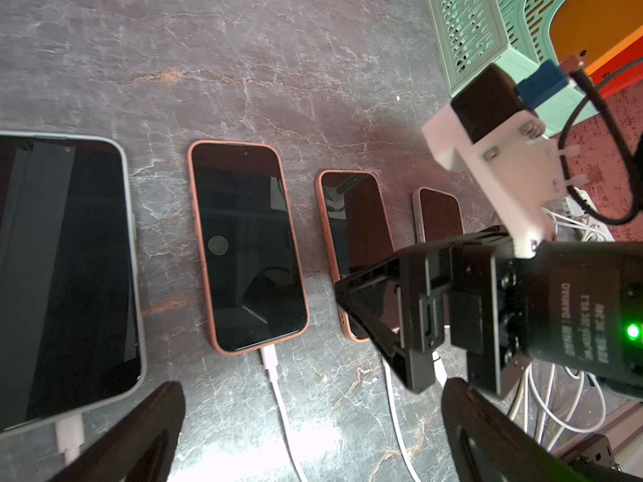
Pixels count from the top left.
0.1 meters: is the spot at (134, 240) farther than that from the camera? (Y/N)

Y

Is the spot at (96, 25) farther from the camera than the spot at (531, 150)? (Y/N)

Y

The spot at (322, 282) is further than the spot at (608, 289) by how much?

0.126 meters

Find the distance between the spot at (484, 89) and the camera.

0.149 meters

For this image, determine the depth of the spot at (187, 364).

0.175 meters

